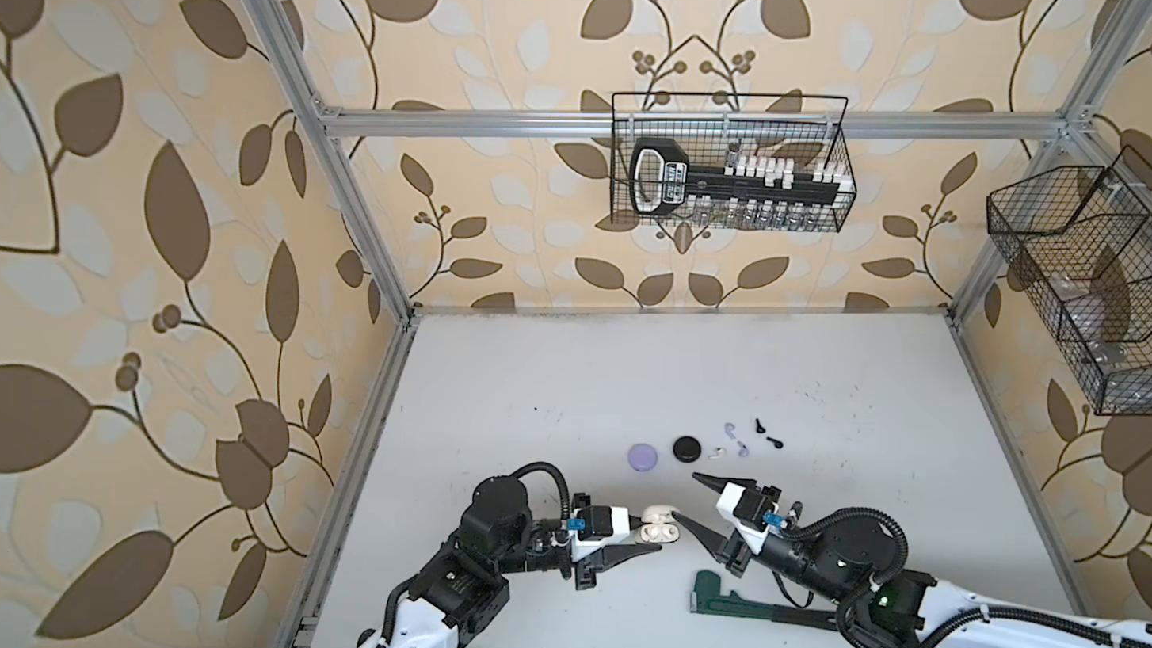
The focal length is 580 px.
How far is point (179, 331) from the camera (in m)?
0.68
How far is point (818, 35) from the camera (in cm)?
84.7
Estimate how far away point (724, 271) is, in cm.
118.1
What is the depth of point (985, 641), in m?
0.52
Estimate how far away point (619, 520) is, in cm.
60.2
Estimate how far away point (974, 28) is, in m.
0.84
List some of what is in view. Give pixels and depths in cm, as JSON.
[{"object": "black round charging case", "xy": [687, 449], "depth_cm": 100.6}, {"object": "purple round charging case", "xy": [641, 457], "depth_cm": 100.4}, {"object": "black socket set holder", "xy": [745, 190], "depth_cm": 84.4}, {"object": "purple earbud", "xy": [730, 426], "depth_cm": 104.2}]
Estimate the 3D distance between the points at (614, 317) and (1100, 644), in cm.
92.8
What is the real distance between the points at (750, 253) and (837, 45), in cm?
39.0
